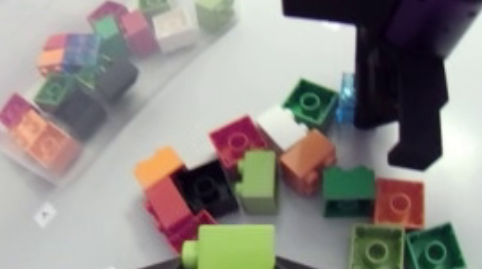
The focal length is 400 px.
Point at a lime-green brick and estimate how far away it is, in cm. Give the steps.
Pixel: (256, 187)
Endpoints: (257, 150), (257, 212)
Span in the image = 212 - 150 = 62 px
Actual span: about 3.9 cm
Distance from the camera = focal length * actual span / span in the image = 400 * 3.9 / 62 = 25.2 cm
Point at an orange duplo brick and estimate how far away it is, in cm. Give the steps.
Pixel: (161, 164)
Endpoints: (138, 179), (175, 155)
Span in the image = sqrt((175 - 138)^2 + (179 - 155)^2) = 44 px
Actual span: about 2.9 cm
Distance from the camera = focal length * actual span / span in the image = 400 * 2.9 / 44 = 26.4 cm
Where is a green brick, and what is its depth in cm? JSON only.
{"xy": [347, 182], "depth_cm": 23.2}
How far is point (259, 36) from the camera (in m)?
0.347
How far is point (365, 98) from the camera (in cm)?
21.6
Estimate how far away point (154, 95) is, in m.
0.333
